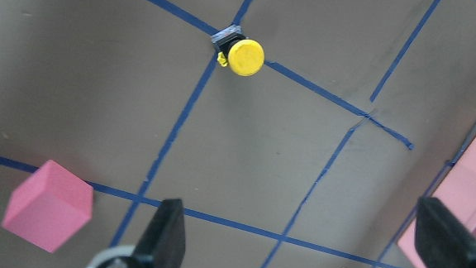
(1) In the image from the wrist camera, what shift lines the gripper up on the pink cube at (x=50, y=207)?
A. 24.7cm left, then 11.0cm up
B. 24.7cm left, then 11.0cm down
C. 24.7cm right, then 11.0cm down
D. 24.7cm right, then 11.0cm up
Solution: B. 24.7cm left, then 11.0cm down
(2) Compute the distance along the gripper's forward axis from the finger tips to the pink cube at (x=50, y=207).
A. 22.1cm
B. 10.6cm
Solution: A. 22.1cm
